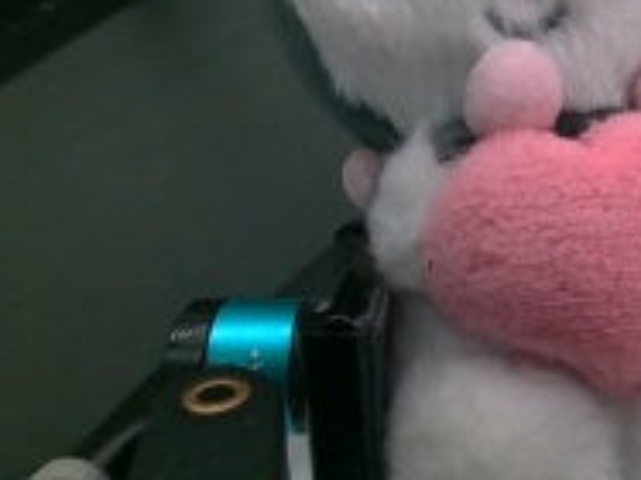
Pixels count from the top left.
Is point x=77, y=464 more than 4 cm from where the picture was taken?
Yep
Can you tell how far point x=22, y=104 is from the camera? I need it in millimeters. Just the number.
254
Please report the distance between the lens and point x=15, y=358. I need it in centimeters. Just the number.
21.1
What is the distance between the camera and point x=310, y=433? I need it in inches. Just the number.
3.0
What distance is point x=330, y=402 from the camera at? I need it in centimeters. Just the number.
7.4
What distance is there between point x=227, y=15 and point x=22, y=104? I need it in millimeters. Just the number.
69
